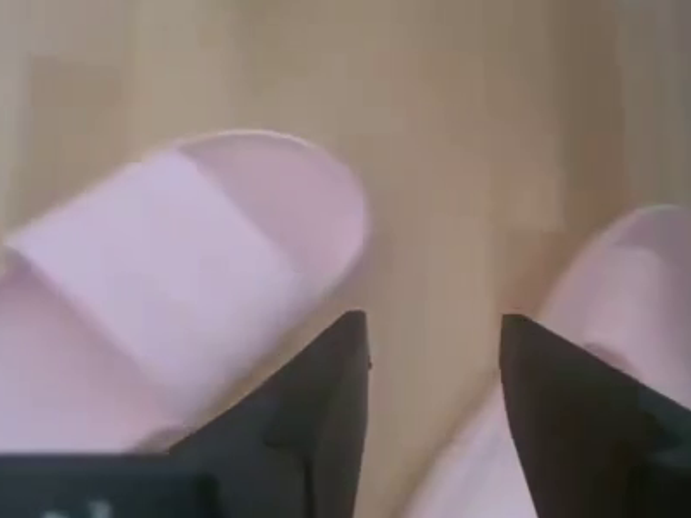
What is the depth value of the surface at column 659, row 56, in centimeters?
34.8 cm
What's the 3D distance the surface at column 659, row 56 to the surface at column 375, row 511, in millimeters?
325 mm
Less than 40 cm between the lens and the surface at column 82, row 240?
yes
